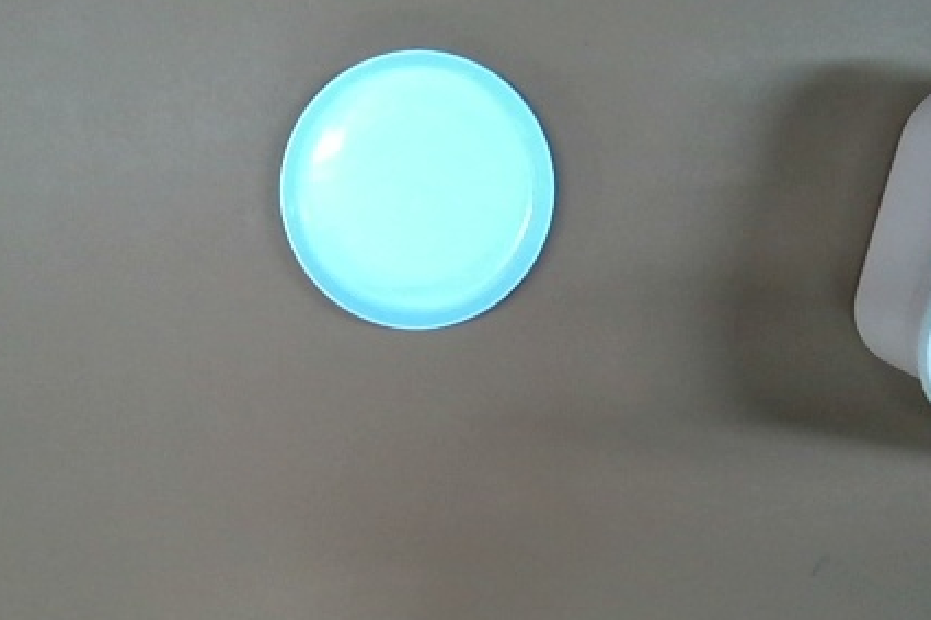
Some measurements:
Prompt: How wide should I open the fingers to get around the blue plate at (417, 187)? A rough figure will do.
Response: Somewhere near 19 cm.

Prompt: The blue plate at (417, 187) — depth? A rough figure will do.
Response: Maybe 59 cm.

